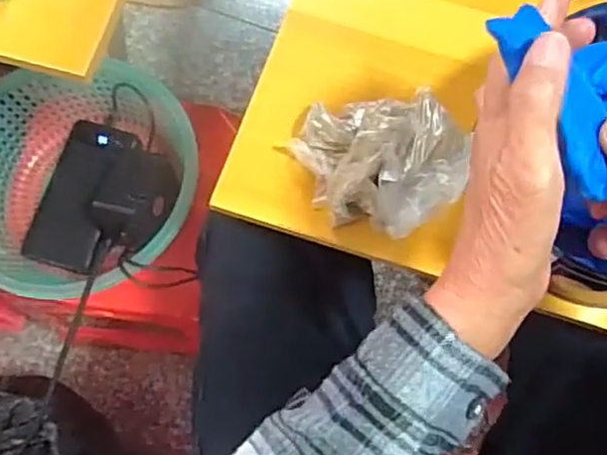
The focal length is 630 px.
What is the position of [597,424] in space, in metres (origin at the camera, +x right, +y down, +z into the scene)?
(0.213, 0.143, 0.447)

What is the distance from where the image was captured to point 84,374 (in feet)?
3.070

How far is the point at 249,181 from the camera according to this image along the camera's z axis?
1.504 feet

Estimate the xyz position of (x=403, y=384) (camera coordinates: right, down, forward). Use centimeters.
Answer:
(4.6, 7.1, 28.4)

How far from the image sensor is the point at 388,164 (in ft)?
1.356

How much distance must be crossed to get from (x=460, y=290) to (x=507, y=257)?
0.091 feet

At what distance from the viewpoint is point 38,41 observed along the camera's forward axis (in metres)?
0.503

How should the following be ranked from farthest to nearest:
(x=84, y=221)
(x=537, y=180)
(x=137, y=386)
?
(x=137, y=386) > (x=84, y=221) > (x=537, y=180)

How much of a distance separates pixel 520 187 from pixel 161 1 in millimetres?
950

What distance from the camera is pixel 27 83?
670 mm

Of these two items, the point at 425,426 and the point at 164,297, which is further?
the point at 164,297

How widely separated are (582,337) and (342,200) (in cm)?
20.4

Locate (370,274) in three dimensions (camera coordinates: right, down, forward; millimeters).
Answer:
(59, 41, 550)

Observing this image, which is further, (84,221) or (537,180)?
(84,221)

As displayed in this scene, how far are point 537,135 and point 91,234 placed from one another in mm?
518

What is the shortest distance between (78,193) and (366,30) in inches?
13.78

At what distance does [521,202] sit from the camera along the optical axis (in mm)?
258

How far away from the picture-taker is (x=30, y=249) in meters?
0.669

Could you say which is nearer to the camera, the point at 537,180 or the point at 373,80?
the point at 537,180

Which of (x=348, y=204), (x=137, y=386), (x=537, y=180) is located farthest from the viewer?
(x=137, y=386)

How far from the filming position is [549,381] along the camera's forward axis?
0.469m

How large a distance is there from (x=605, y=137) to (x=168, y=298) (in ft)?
1.713

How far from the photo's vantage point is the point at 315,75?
1.543 ft
